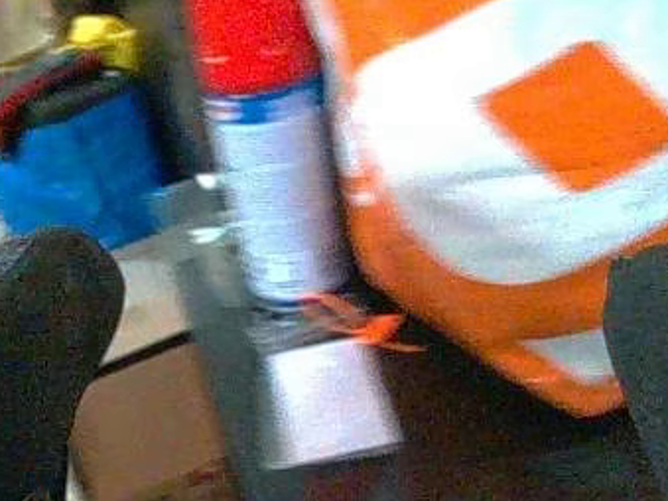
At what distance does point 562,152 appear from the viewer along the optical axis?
1.034 feet

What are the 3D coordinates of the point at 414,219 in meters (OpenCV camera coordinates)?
(0.036, -0.014, 0.359)

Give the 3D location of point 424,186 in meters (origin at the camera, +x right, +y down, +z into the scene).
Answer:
(0.038, -0.027, 0.342)

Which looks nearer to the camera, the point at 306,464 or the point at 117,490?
the point at 306,464

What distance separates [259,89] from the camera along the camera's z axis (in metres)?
0.409

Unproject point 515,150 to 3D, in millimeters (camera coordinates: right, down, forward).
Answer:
(71, -39, 317)

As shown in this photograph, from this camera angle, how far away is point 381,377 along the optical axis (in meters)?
0.420

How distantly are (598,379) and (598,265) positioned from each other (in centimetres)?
6.1

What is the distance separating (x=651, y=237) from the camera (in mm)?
334

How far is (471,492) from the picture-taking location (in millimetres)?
361

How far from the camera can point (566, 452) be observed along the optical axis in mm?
370

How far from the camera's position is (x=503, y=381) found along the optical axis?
0.407m

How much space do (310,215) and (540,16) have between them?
19.3 centimetres

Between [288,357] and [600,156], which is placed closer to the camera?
[600,156]

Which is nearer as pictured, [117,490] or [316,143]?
[316,143]

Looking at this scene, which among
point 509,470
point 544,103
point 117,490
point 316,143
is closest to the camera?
point 544,103

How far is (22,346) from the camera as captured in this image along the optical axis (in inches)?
3.00

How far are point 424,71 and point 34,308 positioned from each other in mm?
255

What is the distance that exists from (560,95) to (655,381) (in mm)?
231

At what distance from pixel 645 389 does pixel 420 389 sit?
1.058ft

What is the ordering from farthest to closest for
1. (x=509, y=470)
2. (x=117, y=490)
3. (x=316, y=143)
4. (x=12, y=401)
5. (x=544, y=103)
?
(x=117, y=490), (x=316, y=143), (x=509, y=470), (x=544, y=103), (x=12, y=401)

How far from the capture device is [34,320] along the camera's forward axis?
0.260 ft

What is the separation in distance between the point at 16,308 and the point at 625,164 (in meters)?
0.285
